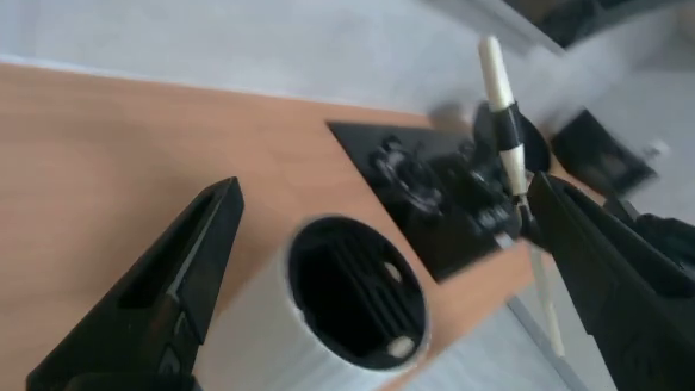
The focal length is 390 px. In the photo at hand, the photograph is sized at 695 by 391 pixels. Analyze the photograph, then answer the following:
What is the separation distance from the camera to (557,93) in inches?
56.52

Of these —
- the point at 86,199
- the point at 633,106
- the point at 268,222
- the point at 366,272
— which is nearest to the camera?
the point at 366,272

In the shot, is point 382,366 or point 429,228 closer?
point 382,366

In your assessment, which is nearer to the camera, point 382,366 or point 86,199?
point 382,366

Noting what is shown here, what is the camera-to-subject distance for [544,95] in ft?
4.561

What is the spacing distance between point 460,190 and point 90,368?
0.904m

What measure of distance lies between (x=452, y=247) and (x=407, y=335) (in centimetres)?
46.6

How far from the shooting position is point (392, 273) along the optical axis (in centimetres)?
33.5

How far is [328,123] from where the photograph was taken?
0.789 m

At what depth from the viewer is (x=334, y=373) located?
264mm

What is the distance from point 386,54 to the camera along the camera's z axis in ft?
2.732

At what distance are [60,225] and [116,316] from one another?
0.395 metres

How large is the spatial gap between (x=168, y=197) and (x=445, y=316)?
1.438ft

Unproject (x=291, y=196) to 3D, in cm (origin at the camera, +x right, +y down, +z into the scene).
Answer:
(-8.8, 0.1, 62.2)

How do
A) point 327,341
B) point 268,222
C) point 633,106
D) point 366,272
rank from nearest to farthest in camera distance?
point 327,341 < point 366,272 < point 268,222 < point 633,106

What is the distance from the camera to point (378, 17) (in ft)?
2.441

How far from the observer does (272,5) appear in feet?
2.078

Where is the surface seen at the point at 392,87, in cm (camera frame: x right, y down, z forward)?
(11.3, -26.2, 93.7)

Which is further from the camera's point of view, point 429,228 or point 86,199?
point 429,228

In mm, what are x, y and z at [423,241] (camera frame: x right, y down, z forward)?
(142, 84, 697)

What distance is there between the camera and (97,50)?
53.9cm

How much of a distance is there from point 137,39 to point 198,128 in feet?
0.478

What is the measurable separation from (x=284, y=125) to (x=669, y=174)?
149.5 centimetres
